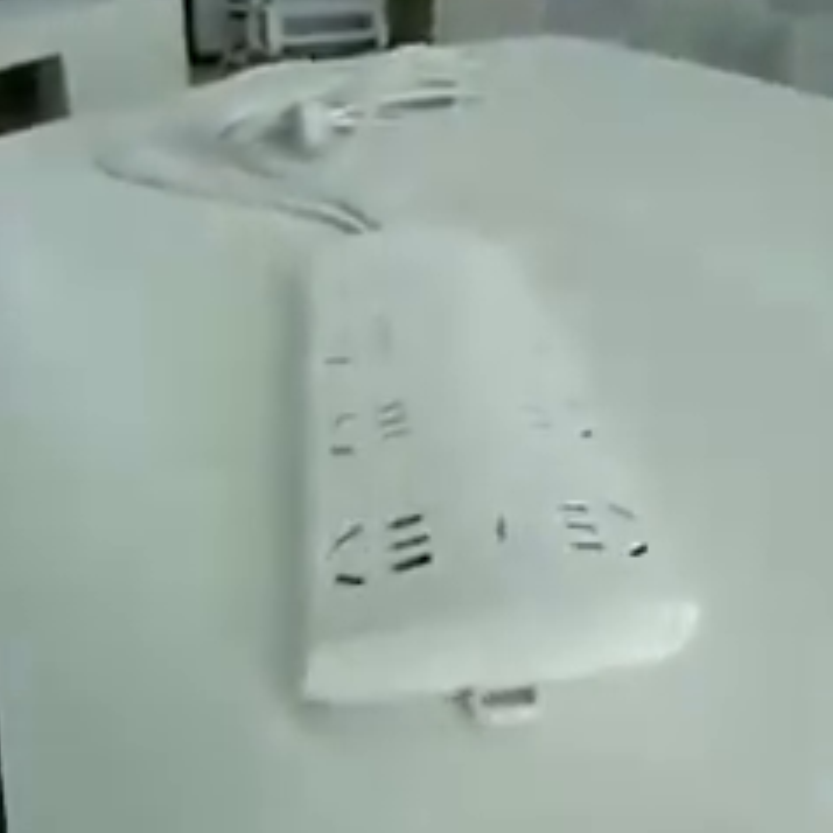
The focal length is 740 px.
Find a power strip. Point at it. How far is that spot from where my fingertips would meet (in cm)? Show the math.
Where the fingertips would meet: pixel (483, 659), depth ≈ 12.8 cm
Power strip: pixel (488, 568), depth ≈ 15.8 cm
Ahead = object depth - fingertip depth = 15.8 - 12.8 = 3.0 cm
Right of the fingertips ≈ 0.3 cm
Down from the fingertips ≈ -0.9 cm
Distance = sqrt(ahead^2 + right^2 + down^2) = sqrt(3.0^2 + 0.3^2 + (-0.9)^2) = 3.1 cm
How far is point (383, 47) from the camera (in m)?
3.077
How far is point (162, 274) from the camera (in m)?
0.338
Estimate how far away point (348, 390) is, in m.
0.224
